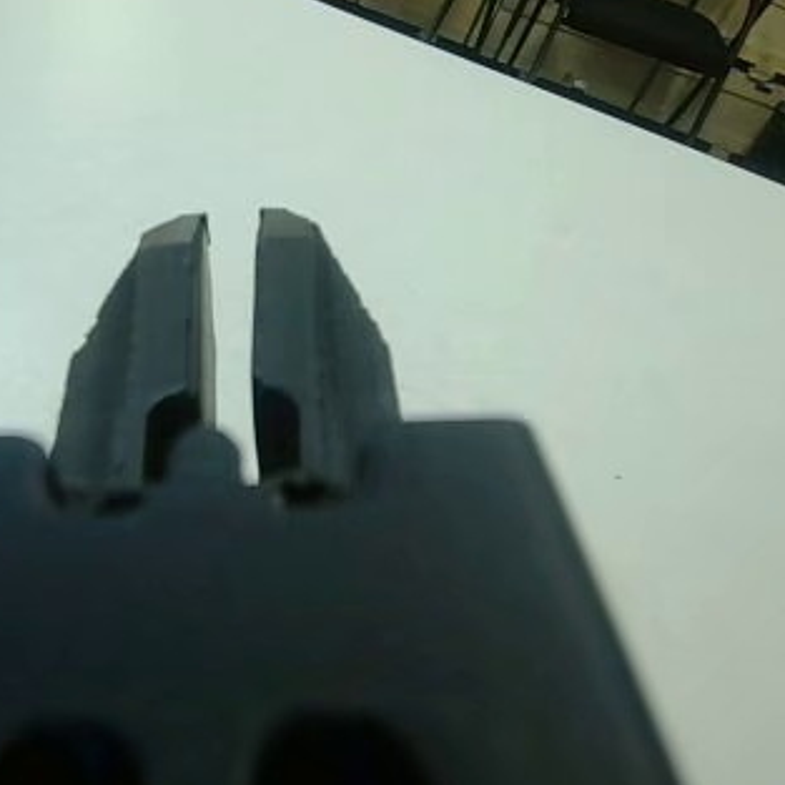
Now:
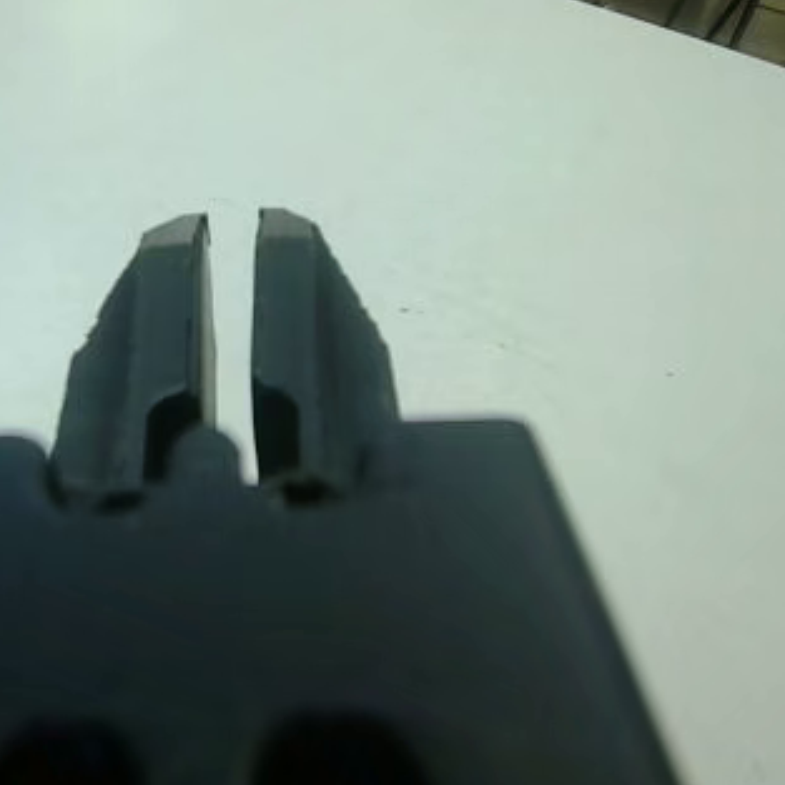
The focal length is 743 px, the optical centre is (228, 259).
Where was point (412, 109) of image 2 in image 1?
[384, 193]
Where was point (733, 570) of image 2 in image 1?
[670, 683]
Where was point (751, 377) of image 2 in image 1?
[695, 483]
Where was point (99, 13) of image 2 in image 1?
[85, 79]
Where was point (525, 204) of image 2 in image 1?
[487, 295]
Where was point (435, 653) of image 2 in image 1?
on the gripper
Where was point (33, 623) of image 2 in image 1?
on the gripper
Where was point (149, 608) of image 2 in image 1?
on the gripper
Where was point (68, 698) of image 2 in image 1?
on the gripper
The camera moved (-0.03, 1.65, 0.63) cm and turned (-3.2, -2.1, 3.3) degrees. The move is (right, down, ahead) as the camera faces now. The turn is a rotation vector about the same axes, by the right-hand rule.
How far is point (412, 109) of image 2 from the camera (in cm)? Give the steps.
Match in image 1: (384, 193)
Lens distortion: small
Without the rotation = (384, 193) rotated by (3.2, 2.1, -3.3) degrees = (409, 140)
Parallax in y = 140 - 109 = 31 px
Pixels from centre = 140 - 259 = -119 px
Depth = (focal length * move down - pixels from centre * move ahead) / parallax = (743 * 1.65 - (-119) * 0.63) / 31 = (1225.95 - (-74.97)) / 31 = 1300.92 / 31 = 42.0 cm
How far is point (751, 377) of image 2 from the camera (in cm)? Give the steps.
Match in image 1: (695, 483)
Lens distortion: small
Without the rotation = (695, 483) rotated by (3.2, 2.1, -3.3) degrees = (738, 415)
Parallax in y = 415 - 377 = 38 px
Pixels from centre = 415 - 259 = 156 px
Depth = (focal length * move down - pixels from centre * move ahead) / parallax = (743 * 1.65 - 156 * 0.63) / 38 = (1225.95 - 98.28) / 38 = 1127.67 / 38 = 29.7 cm
